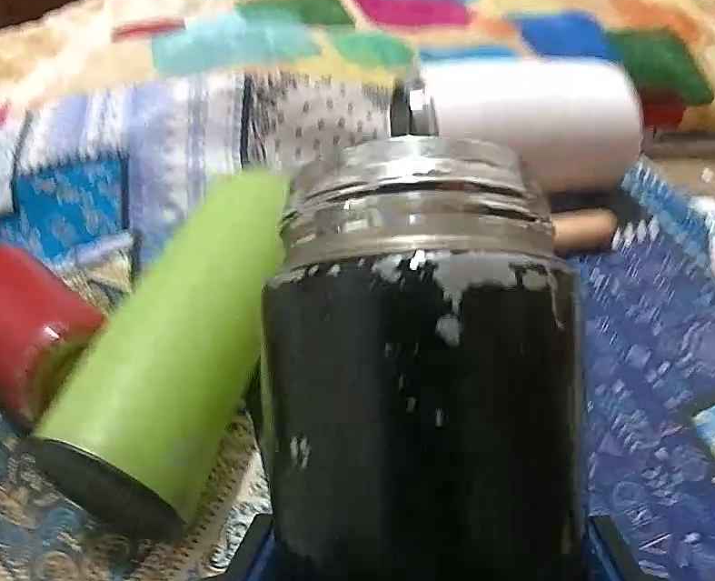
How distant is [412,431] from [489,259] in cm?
2.8

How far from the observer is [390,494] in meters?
0.08

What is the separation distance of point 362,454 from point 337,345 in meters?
0.02

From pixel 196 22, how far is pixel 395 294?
0.66 metres

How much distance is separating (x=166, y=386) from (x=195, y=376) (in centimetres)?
1.4

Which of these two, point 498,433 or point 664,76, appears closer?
point 498,433

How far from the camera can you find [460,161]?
95 millimetres

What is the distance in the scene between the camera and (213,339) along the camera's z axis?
0.21 metres

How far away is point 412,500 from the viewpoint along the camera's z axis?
0.08 m

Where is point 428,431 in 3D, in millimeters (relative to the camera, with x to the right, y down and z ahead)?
(10, 21, 79)

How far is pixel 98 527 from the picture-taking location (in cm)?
19.9

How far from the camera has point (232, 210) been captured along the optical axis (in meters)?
0.24

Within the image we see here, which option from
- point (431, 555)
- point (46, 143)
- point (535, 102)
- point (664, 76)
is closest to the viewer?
point (431, 555)

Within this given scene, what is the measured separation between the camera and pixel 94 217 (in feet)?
1.53

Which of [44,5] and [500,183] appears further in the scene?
[44,5]

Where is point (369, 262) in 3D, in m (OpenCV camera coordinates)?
(0.002, -0.004, 0.085)

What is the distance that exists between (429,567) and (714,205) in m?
0.74

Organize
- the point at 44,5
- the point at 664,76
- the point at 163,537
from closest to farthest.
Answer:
the point at 163,537 → the point at 664,76 → the point at 44,5

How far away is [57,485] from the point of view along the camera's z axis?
0.18 metres

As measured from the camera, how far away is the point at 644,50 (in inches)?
27.28

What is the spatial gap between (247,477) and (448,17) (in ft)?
2.25

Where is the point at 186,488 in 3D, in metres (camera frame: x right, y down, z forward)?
(-0.060, 0.064, 0.175)
